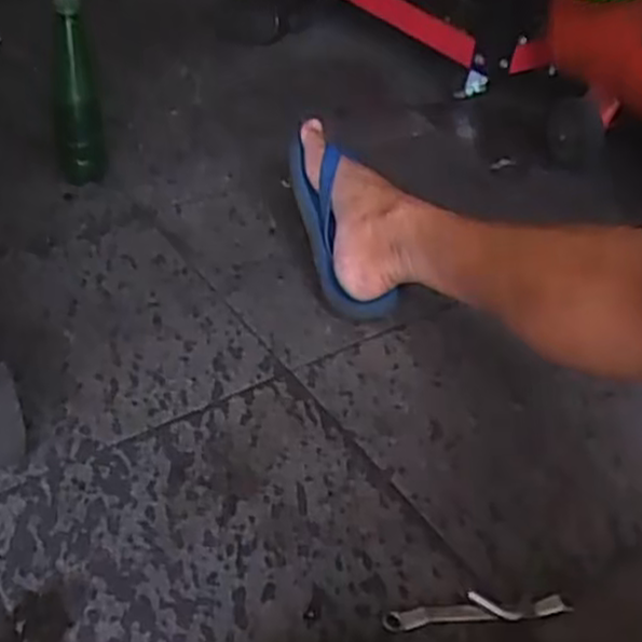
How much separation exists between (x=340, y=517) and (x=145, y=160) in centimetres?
56.2

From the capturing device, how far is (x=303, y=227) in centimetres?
91.1

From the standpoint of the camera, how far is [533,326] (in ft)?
2.12

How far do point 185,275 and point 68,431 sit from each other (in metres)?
0.23

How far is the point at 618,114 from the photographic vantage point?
103.1cm

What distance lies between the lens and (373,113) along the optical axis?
3.793 ft

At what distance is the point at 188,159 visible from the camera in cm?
103.9

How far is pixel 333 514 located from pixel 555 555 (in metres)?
0.17

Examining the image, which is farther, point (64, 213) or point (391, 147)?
point (391, 147)

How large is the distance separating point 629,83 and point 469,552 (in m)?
0.64

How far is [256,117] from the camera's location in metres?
1.11

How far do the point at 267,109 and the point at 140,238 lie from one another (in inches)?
12.83

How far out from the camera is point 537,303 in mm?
638

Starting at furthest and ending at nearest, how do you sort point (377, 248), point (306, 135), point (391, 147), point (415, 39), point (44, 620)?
point (415, 39) → point (391, 147) → point (306, 135) → point (377, 248) → point (44, 620)

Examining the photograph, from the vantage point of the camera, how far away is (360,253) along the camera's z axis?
80.3cm

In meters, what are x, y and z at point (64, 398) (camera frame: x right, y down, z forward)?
(-0.221, 0.067, 0.697)

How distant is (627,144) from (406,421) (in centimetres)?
53.4

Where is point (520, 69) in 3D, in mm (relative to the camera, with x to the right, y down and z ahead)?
(275, -346, 1124)

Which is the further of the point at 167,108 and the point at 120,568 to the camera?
the point at 167,108

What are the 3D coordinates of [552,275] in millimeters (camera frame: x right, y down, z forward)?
(176, -35, 625)

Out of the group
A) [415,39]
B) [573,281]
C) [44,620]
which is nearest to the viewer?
[44,620]

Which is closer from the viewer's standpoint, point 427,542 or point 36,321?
point 427,542

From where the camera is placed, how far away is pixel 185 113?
44.93 inches
